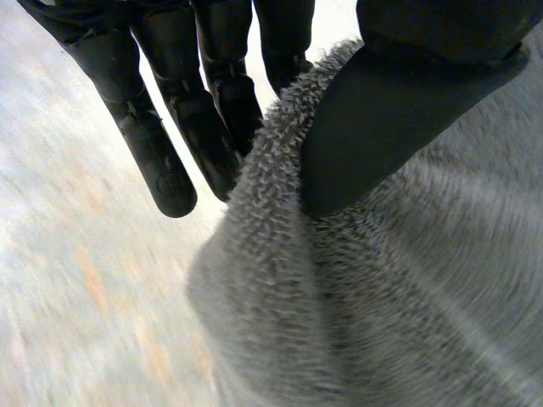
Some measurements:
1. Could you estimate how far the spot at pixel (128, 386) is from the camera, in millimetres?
About 452 millimetres.
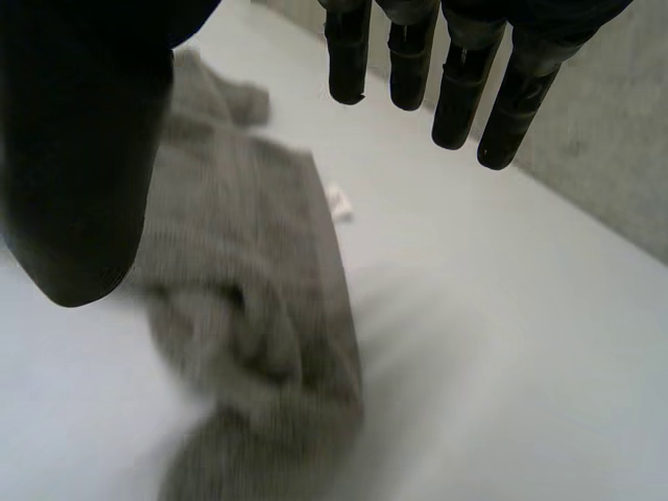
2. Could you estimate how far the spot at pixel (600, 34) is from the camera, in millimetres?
About 564 millimetres.
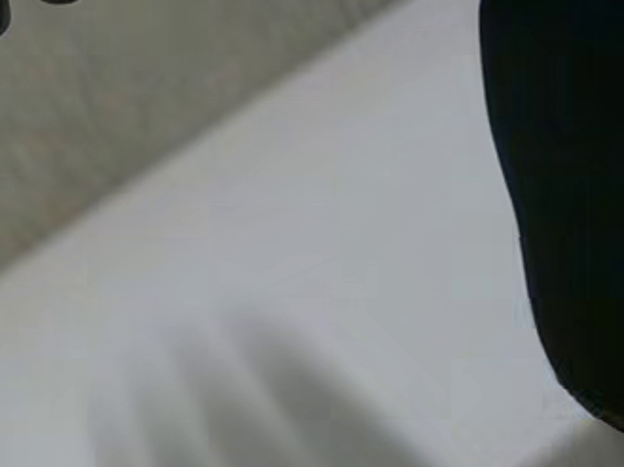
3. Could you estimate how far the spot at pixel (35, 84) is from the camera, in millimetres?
About 555 millimetres.
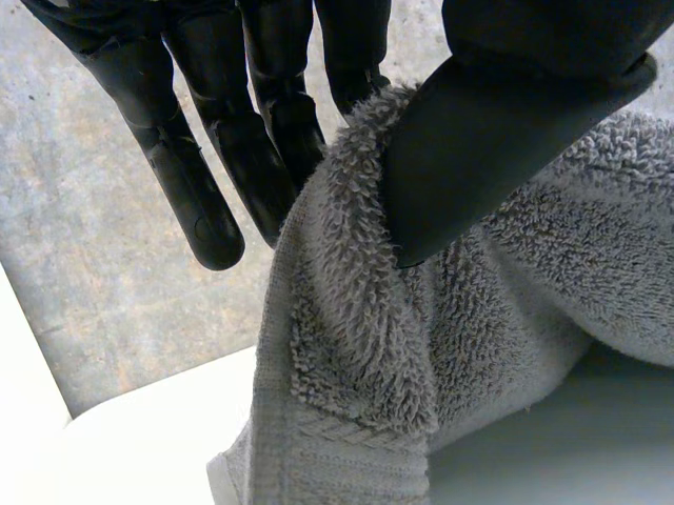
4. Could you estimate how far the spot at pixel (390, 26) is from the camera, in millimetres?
About 705 millimetres.
